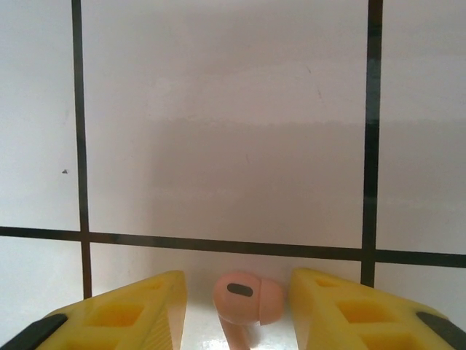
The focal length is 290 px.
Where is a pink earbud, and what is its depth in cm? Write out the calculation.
Position in the image: (246, 299)
Endpoints: (219, 318), (284, 295)
Size in the image = √((284 − 219)² + (318 − 295)²) = 69 px
Real size ≈ 2.3 cm
Distance from the camera = focal length × real size / size in the image = 290 × 2.3 / 69 = 9.7 cm
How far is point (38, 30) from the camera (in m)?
0.107
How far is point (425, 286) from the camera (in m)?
0.085
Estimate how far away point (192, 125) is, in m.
0.096
